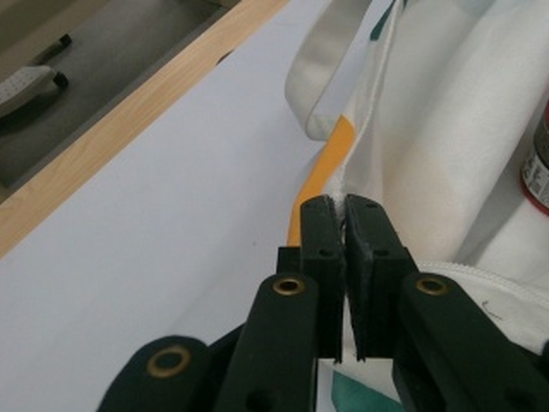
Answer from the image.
> Find the depth of the surface at (508,390). Use mm. A rough figure will do. Reply in plain English.
I'd estimate 47 millimeters.
> From the camera, how far is the surface at (271,318)? Use mm. A rough figure will do. Reply in plain English.
I'd say 64 millimeters.
> If you stretched a string from the surface at (208,76) straight to the surface at (508,390), how long would it be? Use mm. A rough figure will do. Reply in plain English.
That's roughly 372 millimeters.
> The surface at (259,38) — depth? Use mm. A rough figure will do. Reply in plain English.
About 379 millimeters.
> What's the distance from my viewpoint to the surface at (434,297)? Use mm. A rough figure will do. Reply in plain English.
About 66 millimeters.
> what depth is the surface at (24,352) at
Use mm. A rough figure will do. Reply in plain English.
272 millimeters or so.
> From where the camera sits, does the surface at (208,76) lie nearer than the surface at (100,59)? Yes or no?
Yes.
> How far does the surface at (271,318) sit from the surface at (100,59)? Use mm. A rough figure will do. Reply in plain English.
They're about 1911 millimeters apart.
